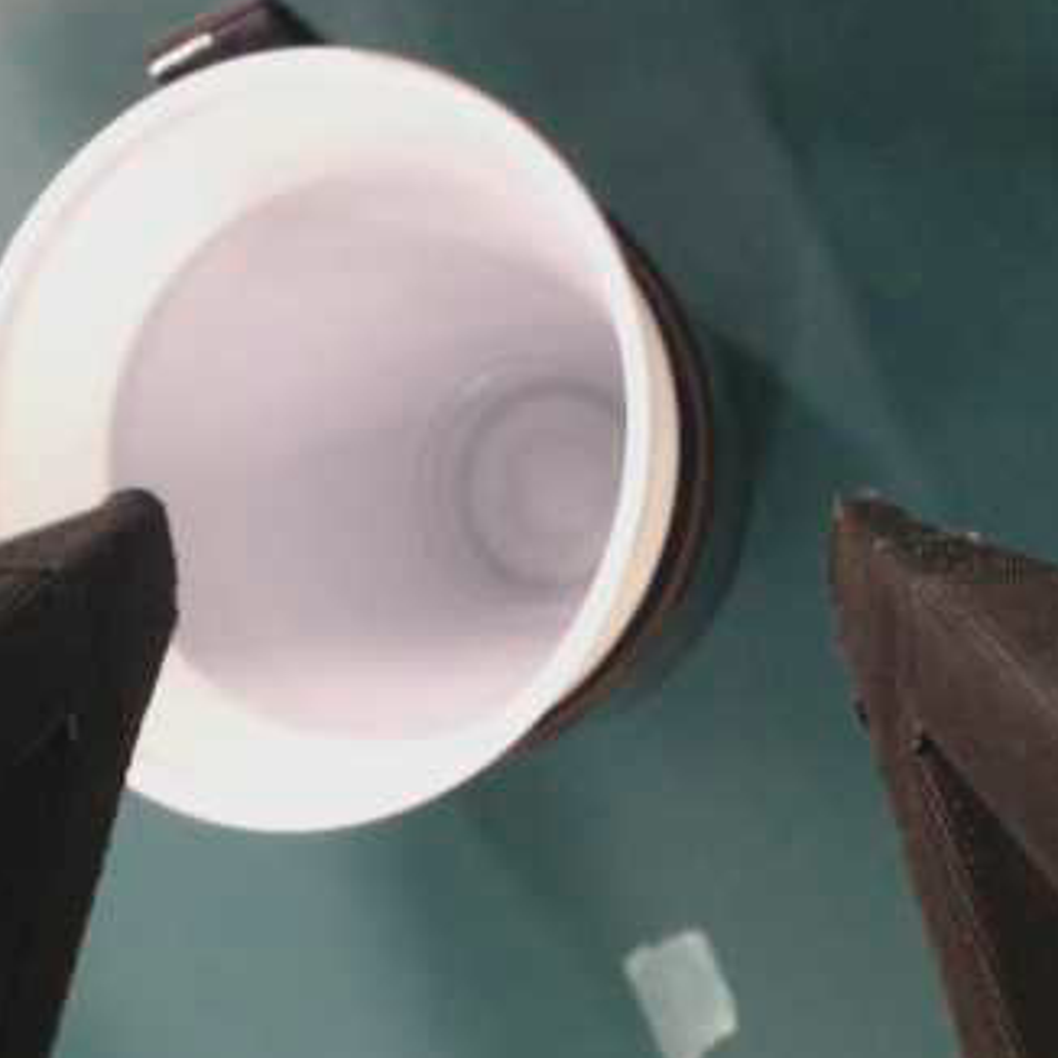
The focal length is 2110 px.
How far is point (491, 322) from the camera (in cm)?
27.0
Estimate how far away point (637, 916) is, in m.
0.292
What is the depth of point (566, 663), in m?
0.198
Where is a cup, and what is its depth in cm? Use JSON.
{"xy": [332, 430], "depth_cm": 26.7}
